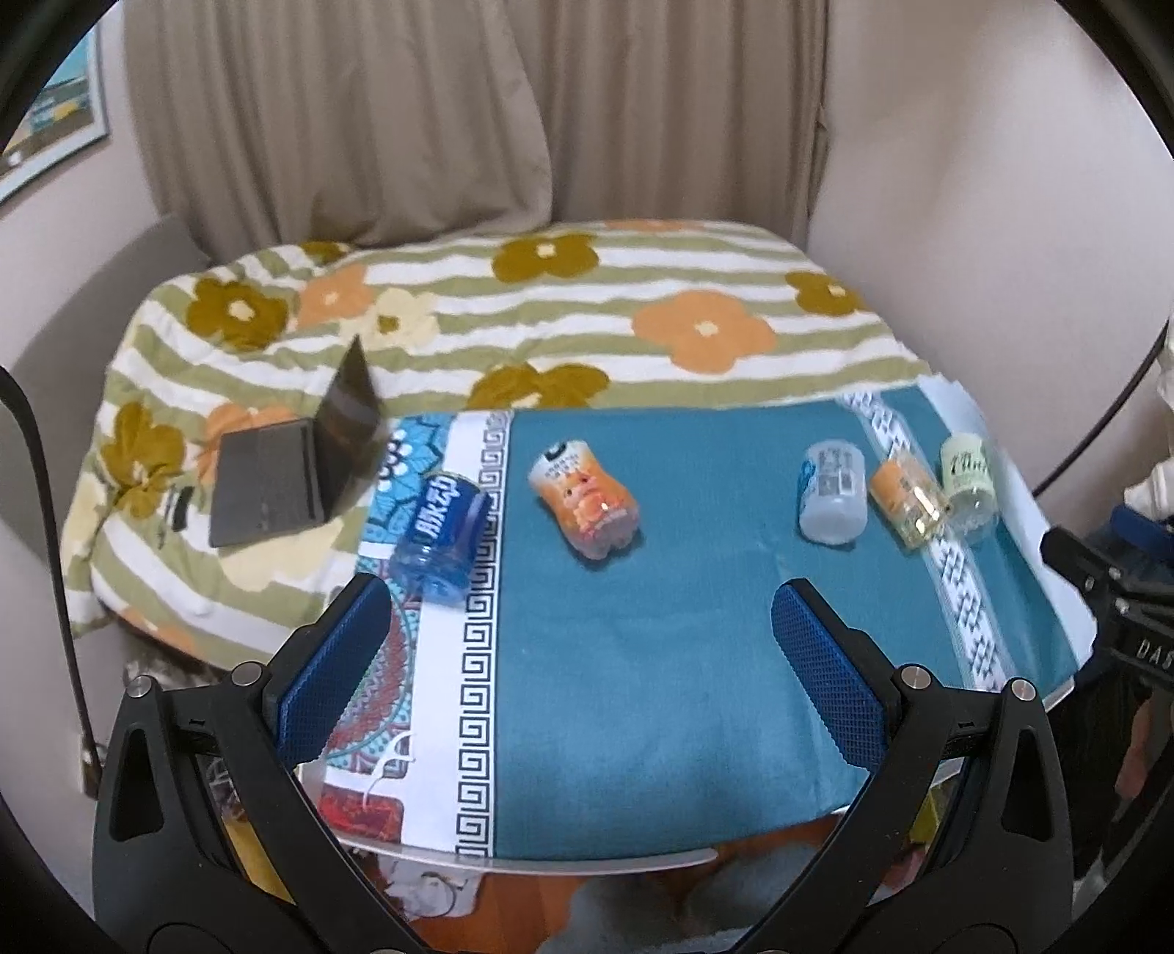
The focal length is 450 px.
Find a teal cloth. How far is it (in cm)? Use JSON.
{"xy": [661, 624], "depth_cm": 31.7}
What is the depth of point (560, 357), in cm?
82.2
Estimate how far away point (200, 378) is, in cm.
72.0
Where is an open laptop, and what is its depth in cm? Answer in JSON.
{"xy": [294, 470], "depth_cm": 66.2}
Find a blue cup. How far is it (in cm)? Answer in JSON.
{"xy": [441, 540], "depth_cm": 30.1}
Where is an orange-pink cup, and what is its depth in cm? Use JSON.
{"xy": [588, 500], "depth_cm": 32.5}
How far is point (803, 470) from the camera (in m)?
0.370
